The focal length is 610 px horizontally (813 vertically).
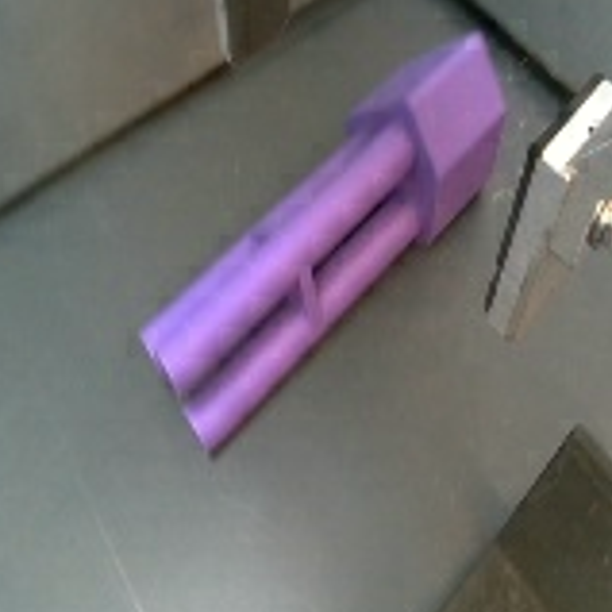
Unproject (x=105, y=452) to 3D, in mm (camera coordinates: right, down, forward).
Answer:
(-73, 40, 225)

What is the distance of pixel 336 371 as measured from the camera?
0.235m

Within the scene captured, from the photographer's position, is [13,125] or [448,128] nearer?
[448,128]

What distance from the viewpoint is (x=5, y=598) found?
0.205 m

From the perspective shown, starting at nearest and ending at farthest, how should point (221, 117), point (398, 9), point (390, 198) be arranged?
point (390, 198)
point (221, 117)
point (398, 9)

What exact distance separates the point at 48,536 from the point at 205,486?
5.5 cm

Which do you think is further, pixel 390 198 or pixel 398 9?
pixel 398 9

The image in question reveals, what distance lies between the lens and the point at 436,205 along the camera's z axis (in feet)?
0.763

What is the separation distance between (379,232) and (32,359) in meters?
0.141

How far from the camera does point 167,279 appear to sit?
0.255 metres

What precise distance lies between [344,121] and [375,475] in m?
0.133

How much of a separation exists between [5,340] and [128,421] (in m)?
0.060

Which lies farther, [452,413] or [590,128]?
[452,413]

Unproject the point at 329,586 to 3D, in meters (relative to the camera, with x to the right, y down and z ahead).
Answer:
(0.008, 0.070, 0.203)

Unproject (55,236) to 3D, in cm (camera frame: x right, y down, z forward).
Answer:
(-10.8, -2.3, 26.5)

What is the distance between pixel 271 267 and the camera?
0.668 feet

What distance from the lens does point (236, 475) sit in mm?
220

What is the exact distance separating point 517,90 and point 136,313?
0.653ft

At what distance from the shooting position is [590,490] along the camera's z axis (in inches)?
7.08

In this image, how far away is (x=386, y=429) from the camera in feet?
0.737

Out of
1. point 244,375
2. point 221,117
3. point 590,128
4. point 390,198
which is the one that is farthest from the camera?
point 221,117

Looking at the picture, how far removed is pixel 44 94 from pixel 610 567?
0.842 ft

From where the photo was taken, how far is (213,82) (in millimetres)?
301
